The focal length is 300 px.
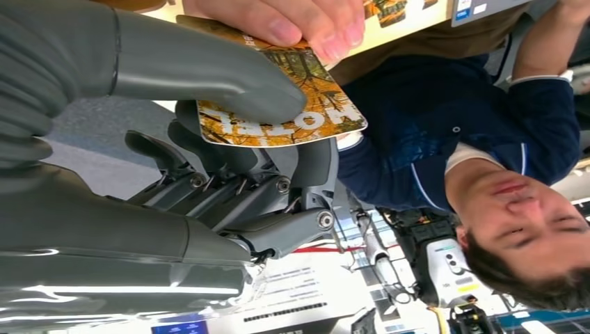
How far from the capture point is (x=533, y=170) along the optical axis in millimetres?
559

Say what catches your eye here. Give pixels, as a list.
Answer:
- card (321, 104)

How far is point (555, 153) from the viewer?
54.4 centimetres
